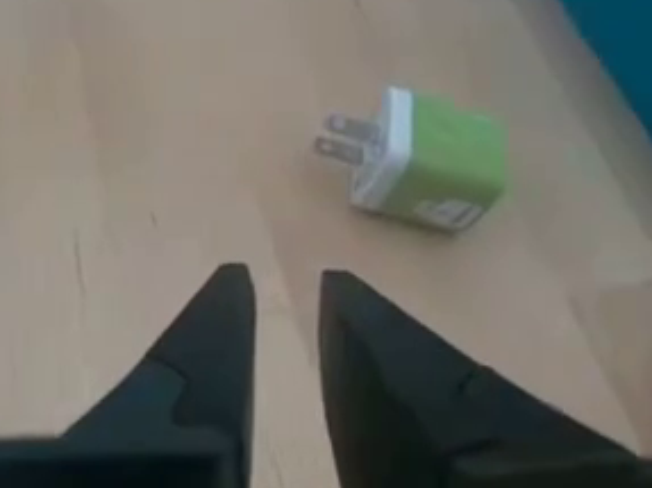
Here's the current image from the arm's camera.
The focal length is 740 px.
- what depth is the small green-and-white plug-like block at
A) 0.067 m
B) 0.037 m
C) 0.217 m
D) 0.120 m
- C
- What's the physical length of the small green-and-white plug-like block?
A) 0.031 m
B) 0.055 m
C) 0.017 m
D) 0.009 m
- B
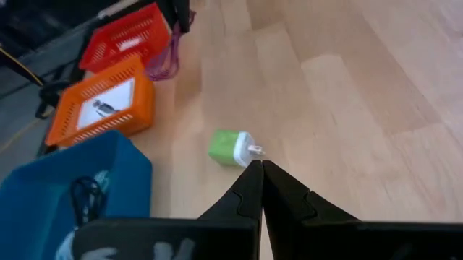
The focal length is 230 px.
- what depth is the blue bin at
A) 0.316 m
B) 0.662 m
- A
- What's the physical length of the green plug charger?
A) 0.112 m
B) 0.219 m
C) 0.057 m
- C
